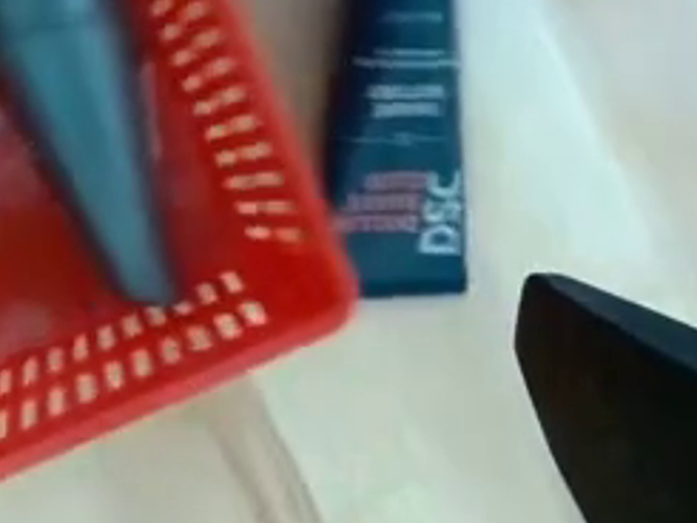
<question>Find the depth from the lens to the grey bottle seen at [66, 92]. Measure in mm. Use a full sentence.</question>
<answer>The camera sees the grey bottle seen at [66, 92] at a depth of 194 mm.</answer>
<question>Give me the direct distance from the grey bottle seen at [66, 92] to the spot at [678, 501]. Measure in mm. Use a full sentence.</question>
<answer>Measured in 3D, the distance from the grey bottle seen at [66, 92] to the spot at [678, 501] is 148 mm.</answer>
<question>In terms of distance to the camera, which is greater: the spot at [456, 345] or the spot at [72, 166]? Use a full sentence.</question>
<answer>Of the spot at [456, 345] and the spot at [72, 166], the more distant from the viewpoint is the spot at [456, 345].</answer>
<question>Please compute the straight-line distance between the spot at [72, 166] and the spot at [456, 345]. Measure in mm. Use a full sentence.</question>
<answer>distance from the spot at [72, 166] to the spot at [456, 345] is roughly 124 mm</answer>
